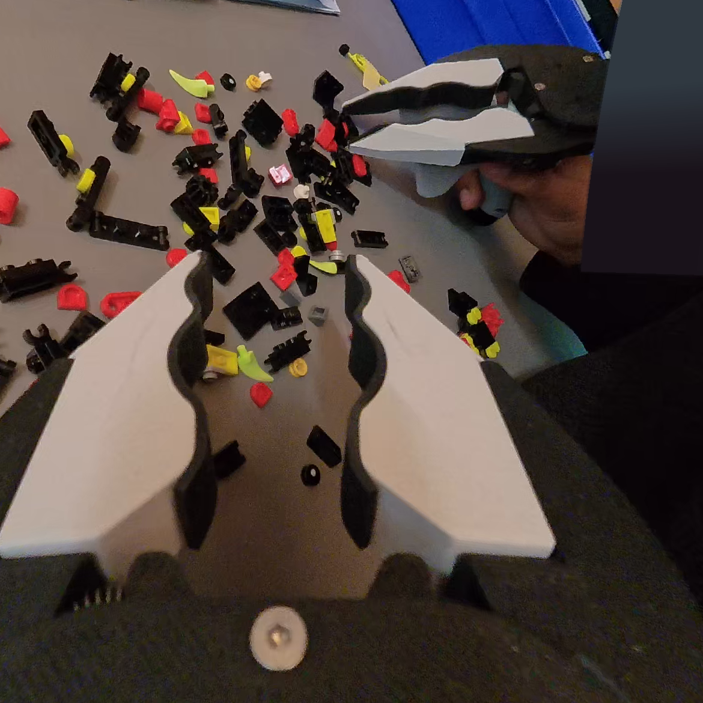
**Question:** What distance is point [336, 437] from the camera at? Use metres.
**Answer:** Roughly 0.21 metres.

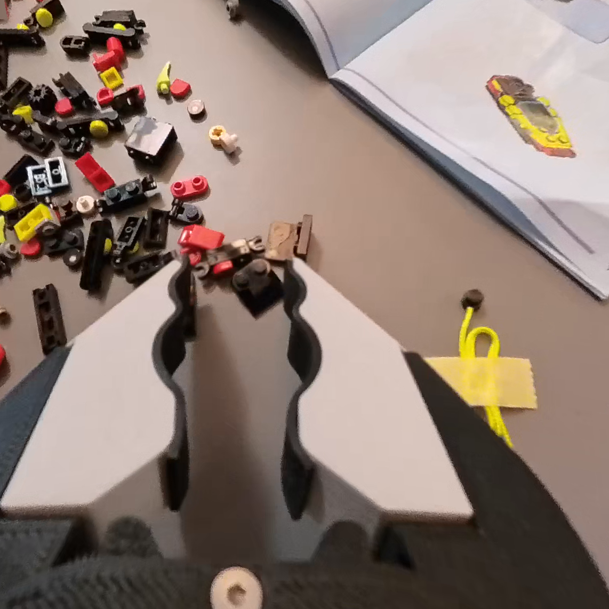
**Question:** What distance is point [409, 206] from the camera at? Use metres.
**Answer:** Roughly 0.17 metres.

